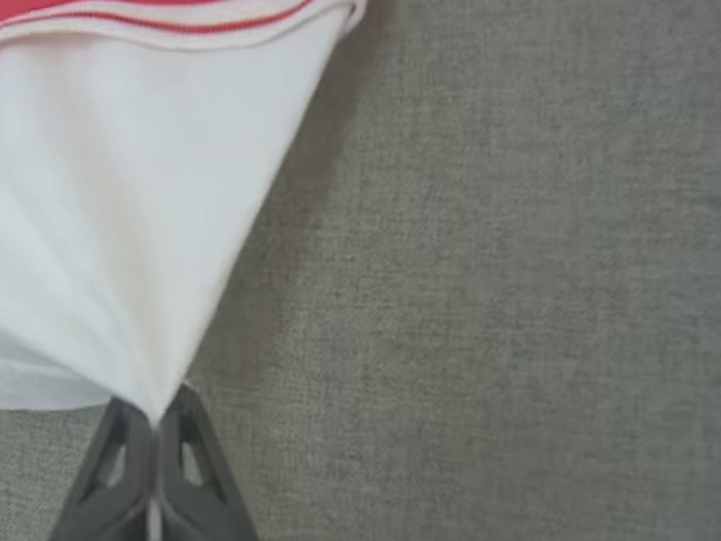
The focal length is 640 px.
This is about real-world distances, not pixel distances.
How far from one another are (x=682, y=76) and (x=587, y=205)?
0.102 ft

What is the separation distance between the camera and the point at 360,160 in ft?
0.476

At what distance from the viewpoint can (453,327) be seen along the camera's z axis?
0.433ft

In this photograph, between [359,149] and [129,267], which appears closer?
[129,267]

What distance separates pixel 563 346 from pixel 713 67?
6.1cm

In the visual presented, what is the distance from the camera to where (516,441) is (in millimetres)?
126

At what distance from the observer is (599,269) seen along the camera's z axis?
0.133 meters

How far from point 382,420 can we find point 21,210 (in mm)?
85

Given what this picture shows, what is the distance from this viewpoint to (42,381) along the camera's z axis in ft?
0.418

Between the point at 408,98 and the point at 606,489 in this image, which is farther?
the point at 408,98

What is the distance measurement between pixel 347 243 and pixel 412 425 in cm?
3.9

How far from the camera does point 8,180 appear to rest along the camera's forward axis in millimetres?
126

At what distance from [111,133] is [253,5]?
0.041 meters

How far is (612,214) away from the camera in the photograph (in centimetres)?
13.6

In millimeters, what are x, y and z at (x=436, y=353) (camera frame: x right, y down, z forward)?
(14, 16, 131)

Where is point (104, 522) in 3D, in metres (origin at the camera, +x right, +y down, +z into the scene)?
(-0.029, 0.029, 0.069)

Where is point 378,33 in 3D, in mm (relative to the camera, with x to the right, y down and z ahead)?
(3, -52, 155)

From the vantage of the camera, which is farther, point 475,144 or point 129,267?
point 475,144

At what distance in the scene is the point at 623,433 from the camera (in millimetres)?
124

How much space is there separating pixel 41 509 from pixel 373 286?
0.090 meters

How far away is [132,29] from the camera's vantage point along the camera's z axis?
137 mm
